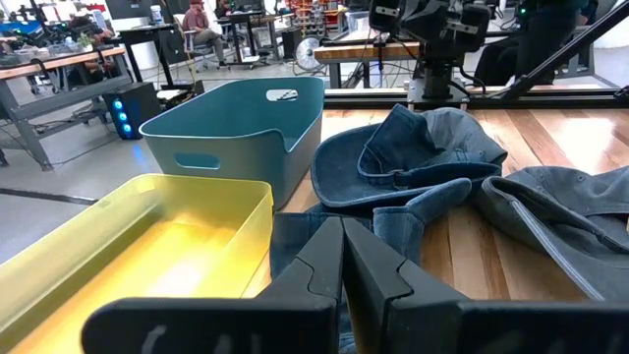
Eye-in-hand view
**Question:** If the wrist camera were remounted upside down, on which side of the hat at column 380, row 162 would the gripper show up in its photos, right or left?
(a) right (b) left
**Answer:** a

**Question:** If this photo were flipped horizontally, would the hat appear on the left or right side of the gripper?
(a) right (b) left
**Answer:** b

